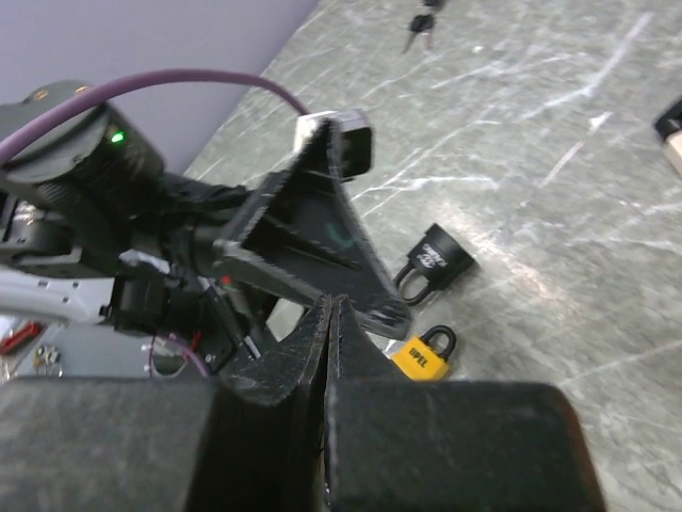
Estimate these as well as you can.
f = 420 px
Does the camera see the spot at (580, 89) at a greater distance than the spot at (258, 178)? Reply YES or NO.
NO
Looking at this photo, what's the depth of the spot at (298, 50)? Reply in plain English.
From the viewpoint of this photo, the spot at (298, 50) is 68.5 centimetres away.
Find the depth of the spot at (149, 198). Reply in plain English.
In this image, the depth of the spot at (149, 198) is roughly 23.2 centimetres.
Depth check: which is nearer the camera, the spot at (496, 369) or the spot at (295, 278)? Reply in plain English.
Of the spot at (496, 369) and the spot at (295, 278), nearest the camera position is the spot at (295, 278).
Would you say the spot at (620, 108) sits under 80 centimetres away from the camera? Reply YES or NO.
YES
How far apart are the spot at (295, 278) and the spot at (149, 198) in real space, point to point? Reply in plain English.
The distance of the spot at (295, 278) from the spot at (149, 198) is about 11.3 centimetres.
